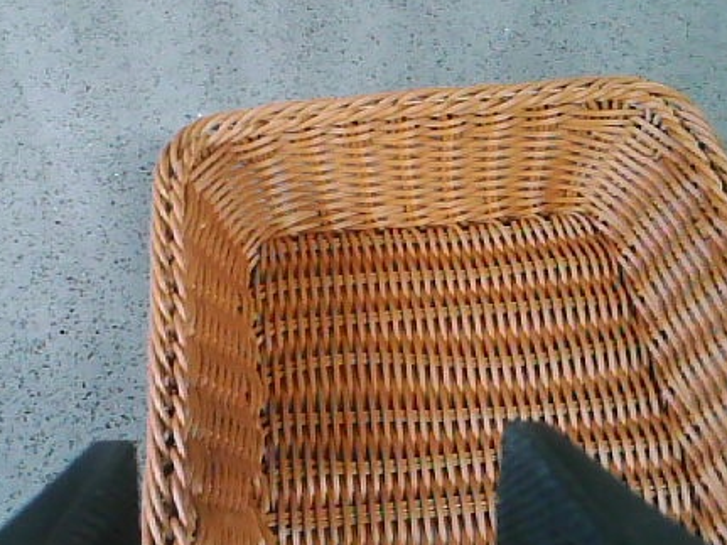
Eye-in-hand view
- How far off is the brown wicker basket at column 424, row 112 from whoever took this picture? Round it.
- It's roughly 0.38 m from the lens.
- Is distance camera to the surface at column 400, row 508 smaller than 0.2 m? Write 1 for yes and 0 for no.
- 0
